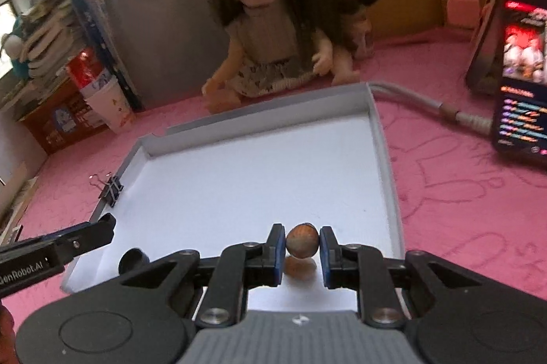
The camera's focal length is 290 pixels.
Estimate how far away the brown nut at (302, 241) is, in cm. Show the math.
Physical size ≈ 1.7 cm
Endpoints: (302, 223), (302, 258)
Size in pixels = 258 - 223 = 35 px
Depth = focal length * physical size / size in pixels = 290 * 1.7 / 35 = 14.1 cm
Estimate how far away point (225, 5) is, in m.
0.337
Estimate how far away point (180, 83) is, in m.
0.485
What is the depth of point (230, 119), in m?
0.326
